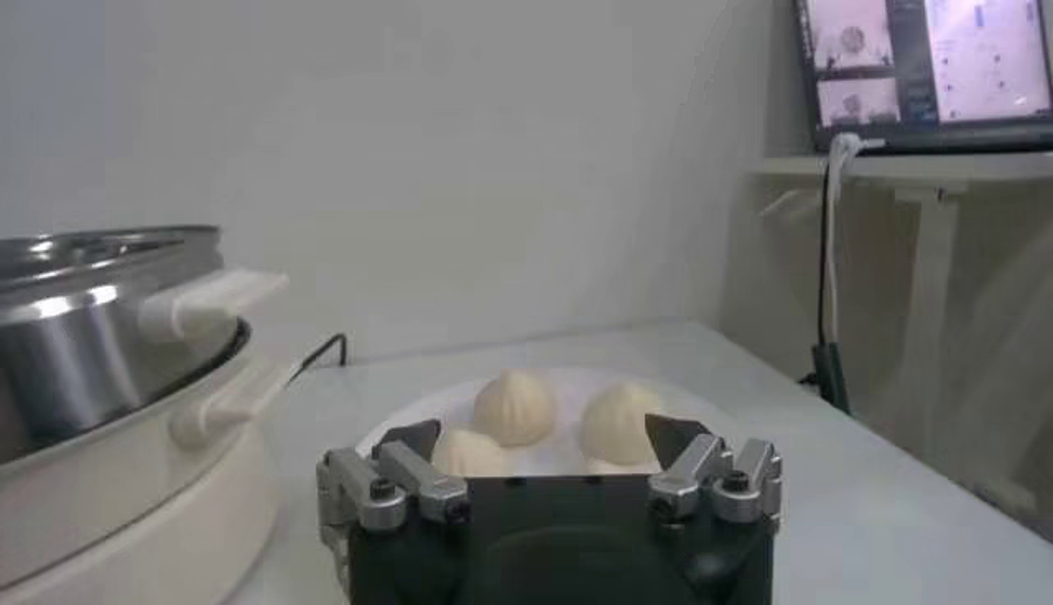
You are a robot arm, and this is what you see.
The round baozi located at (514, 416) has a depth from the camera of 49 cm.
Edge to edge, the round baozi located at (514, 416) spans 8 cm.
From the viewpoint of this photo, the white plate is 47 cm away.
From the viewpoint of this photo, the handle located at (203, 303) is 29 cm away.
